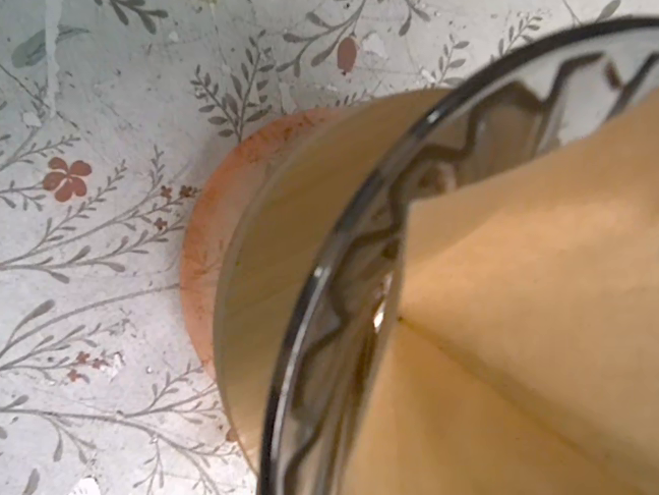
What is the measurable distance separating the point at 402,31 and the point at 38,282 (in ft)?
0.49

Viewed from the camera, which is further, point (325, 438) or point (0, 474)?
point (0, 474)

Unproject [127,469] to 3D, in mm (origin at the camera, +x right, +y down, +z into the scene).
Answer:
(-70, 72, 234)

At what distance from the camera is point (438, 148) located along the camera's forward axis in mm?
88

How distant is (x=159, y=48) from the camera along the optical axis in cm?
22.2

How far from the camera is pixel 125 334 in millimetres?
228

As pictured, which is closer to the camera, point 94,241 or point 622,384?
point 622,384

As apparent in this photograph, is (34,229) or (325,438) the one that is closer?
(325,438)

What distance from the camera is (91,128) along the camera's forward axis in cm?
21.8

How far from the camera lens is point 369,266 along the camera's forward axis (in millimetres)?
89

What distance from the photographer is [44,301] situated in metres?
0.22

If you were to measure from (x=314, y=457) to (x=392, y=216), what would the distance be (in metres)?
0.03

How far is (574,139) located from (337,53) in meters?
0.15

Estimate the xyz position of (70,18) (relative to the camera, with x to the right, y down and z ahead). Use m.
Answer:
(-0.081, -0.066, 0.213)

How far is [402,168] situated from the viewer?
0.09 metres

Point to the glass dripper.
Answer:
(289, 414)

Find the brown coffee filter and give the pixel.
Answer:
[601,414]

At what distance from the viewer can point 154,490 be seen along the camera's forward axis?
0.779 feet

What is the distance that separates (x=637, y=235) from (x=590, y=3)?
0.580ft
